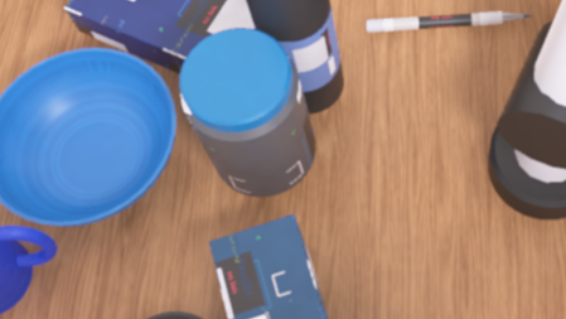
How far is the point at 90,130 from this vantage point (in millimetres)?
762

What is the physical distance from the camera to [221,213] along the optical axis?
2.351ft

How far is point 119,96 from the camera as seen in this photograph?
0.761 meters

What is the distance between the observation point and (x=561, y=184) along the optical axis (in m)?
0.645

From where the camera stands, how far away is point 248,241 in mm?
621
